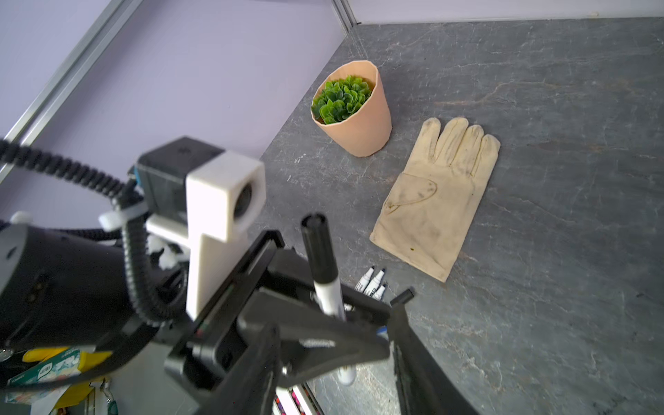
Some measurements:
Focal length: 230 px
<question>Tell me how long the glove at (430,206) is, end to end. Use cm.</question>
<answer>23</answer>
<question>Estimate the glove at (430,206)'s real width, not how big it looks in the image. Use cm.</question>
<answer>13</answer>
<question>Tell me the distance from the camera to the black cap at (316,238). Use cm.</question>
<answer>10</answer>
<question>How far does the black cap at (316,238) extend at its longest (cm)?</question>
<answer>3</answer>
